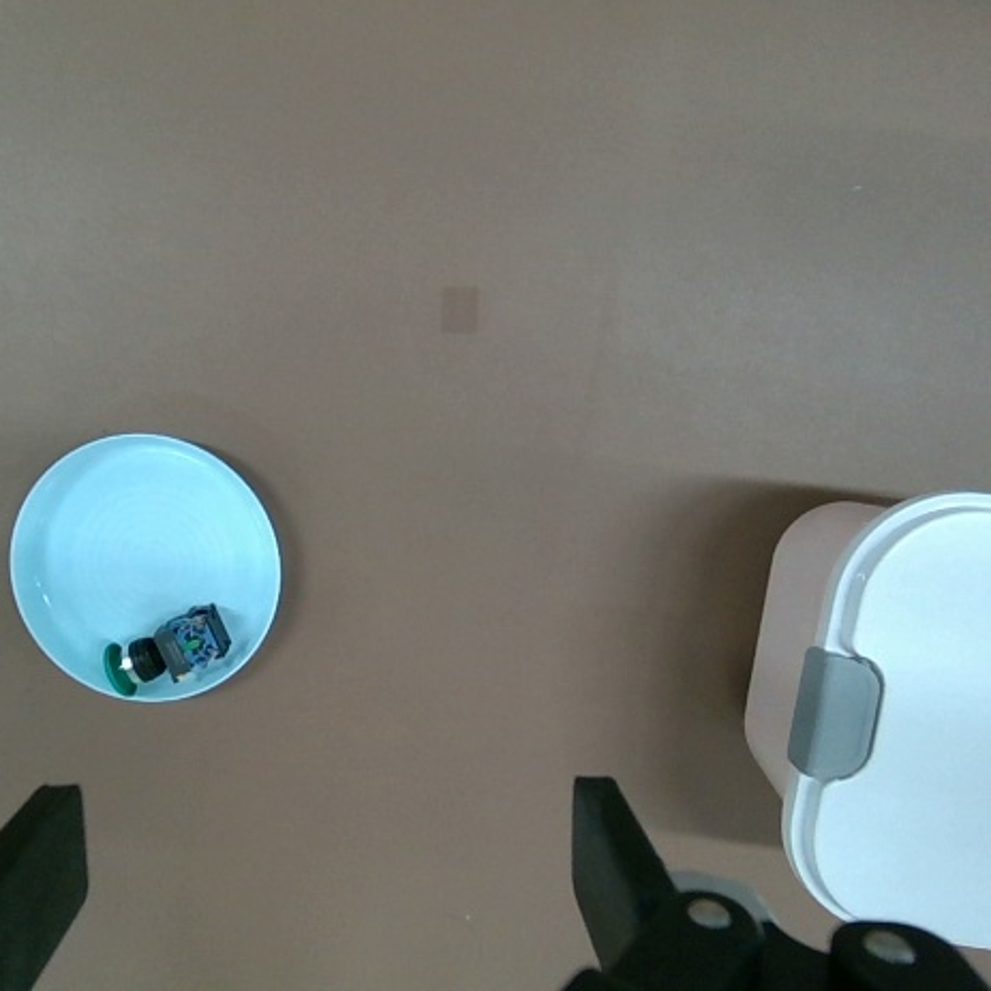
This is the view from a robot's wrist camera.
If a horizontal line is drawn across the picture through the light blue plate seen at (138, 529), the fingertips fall below it.
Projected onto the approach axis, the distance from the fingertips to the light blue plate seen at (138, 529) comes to 0.408 meters.
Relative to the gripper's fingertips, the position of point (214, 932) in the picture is lower.
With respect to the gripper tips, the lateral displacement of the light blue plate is 0.161 meters to the left.
